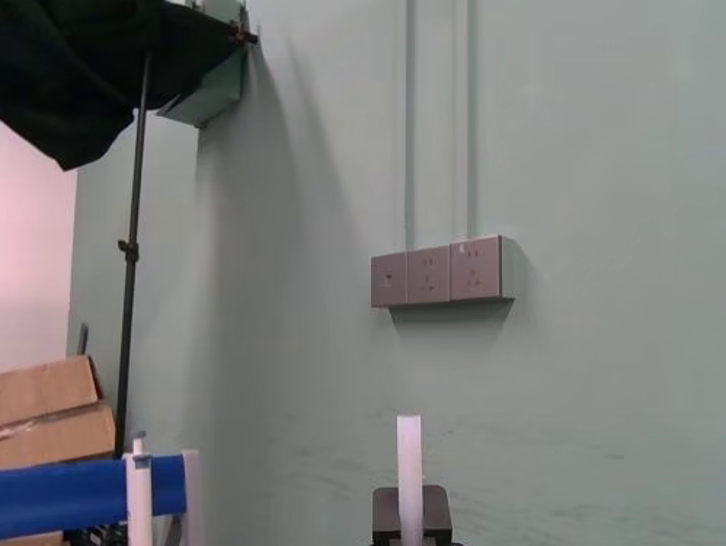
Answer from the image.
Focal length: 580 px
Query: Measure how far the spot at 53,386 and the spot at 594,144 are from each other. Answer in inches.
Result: Roughly 63.7 in.
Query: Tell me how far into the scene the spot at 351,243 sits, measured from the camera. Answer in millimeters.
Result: Somewhere near 1079 mm.
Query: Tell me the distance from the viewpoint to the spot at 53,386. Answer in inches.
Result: I'd estimate 66.3 in.
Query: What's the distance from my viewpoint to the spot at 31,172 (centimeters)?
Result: I'd estimate 239.5 cm.
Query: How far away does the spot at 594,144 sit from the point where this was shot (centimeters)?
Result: It's 73.2 cm away.
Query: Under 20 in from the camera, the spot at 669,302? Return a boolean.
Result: false
